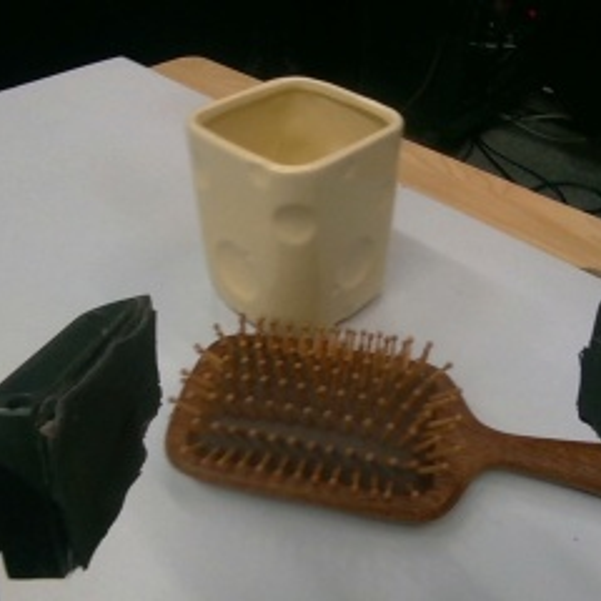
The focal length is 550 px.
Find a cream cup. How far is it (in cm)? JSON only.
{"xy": [299, 199], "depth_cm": 22.5}
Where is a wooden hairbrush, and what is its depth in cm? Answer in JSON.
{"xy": [336, 419], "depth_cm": 22.3}
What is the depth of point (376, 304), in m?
0.32
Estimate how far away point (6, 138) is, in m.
0.47
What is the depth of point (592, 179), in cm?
161.7
